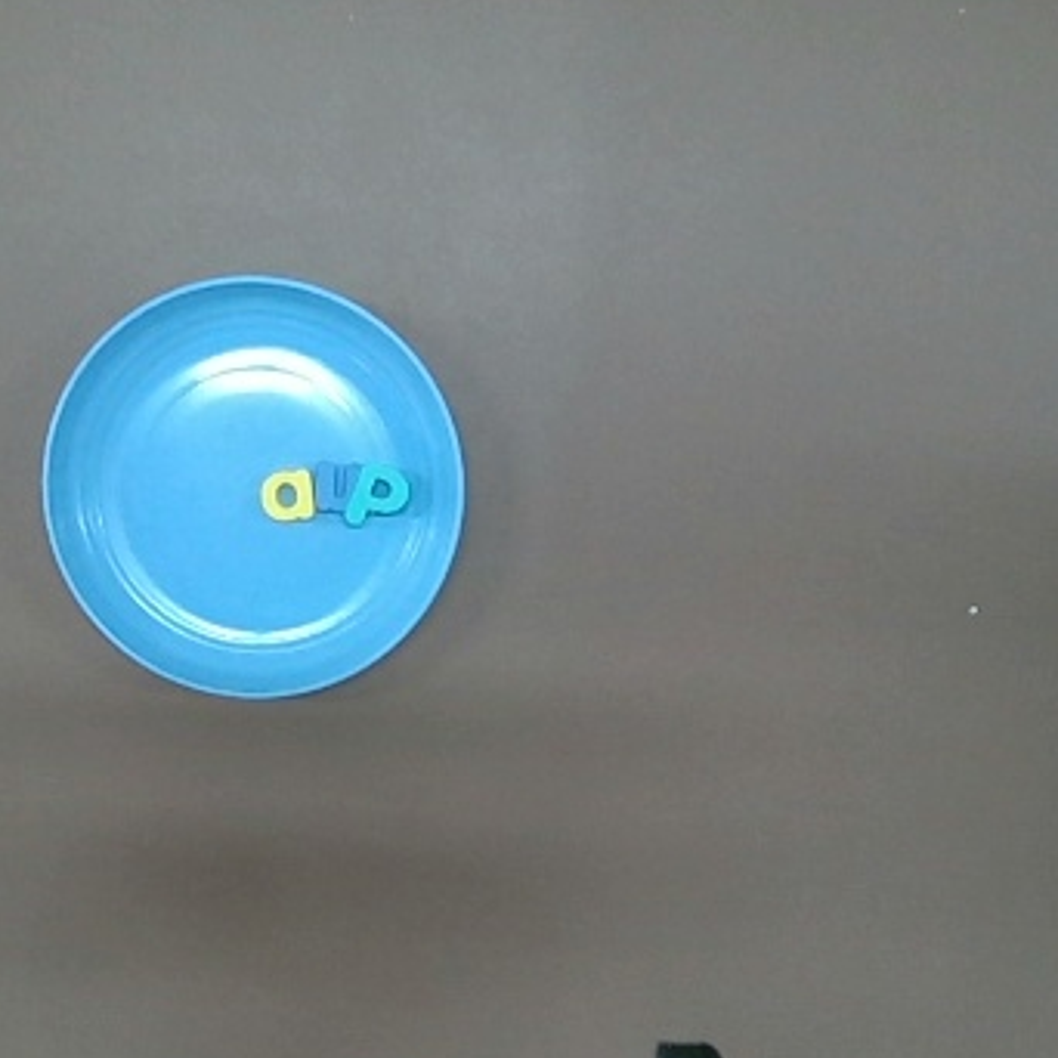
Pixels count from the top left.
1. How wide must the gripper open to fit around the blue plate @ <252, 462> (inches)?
From the image, the width of the blue plate @ <252, 462> is estimated at 7.7 inches.
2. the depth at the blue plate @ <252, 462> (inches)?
The estimated depth of the blue plate @ <252, 462> from the camera is 22.8 inches.
